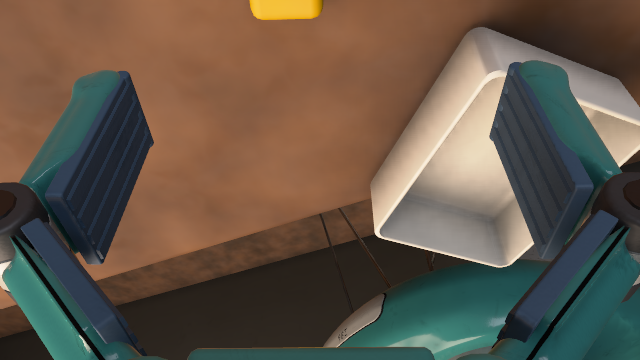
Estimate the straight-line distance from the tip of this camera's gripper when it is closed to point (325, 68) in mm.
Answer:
145

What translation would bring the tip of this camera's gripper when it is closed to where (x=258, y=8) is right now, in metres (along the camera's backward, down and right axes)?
(-0.096, -0.059, -0.028)

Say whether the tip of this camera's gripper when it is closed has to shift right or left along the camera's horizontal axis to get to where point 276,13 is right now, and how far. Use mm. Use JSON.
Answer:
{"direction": "left", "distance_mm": 20}

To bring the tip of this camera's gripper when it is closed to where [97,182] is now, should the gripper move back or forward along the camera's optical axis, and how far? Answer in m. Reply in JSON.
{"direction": "back", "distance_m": 0.025}

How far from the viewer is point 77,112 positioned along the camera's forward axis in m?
0.114

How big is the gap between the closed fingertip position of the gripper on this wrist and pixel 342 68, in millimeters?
146

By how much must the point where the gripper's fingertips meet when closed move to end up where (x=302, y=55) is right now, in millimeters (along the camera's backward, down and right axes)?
(-134, -46, -9)

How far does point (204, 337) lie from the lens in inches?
68.70

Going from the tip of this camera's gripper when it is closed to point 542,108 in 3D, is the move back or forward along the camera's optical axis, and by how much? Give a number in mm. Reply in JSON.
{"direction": "back", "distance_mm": 24}

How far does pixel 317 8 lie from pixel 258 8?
28 mm

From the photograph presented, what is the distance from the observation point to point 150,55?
0.269 metres

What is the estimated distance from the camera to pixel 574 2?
0.246 metres

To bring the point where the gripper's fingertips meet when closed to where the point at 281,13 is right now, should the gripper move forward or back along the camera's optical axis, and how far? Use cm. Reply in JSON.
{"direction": "forward", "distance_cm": 9.8}

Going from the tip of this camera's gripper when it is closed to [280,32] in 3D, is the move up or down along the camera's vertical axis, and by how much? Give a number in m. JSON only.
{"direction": "up", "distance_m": 0.056}

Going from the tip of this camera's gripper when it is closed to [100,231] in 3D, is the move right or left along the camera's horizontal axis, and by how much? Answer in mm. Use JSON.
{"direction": "left", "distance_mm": 50}

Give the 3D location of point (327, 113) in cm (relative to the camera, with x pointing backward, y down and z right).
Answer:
(-29.6, -4.0, 0.4)

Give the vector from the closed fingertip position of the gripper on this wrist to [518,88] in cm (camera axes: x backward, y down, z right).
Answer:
(1.5, -0.1, 4.8)

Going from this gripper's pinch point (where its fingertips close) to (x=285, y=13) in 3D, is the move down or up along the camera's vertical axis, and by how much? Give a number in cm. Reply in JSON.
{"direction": "up", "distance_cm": 5.7}
